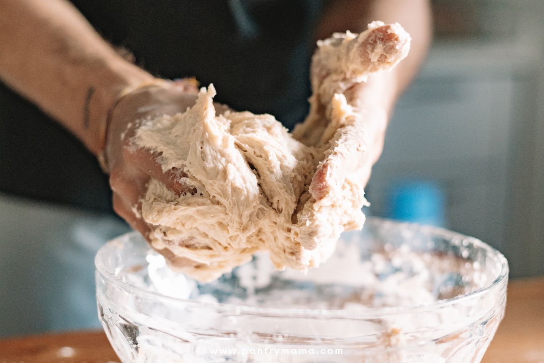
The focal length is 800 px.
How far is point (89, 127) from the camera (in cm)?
66.2
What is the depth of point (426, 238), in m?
0.65
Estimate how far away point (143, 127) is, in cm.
56.2
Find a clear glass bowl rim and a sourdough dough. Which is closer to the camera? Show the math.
Clear glass bowl rim: at (320, 311), depth: about 46.7 cm
Sourdough dough: at (265, 170), depth: about 52.5 cm
Comparison: 46.7 < 52.5
Closer to the camera: clear glass bowl rim
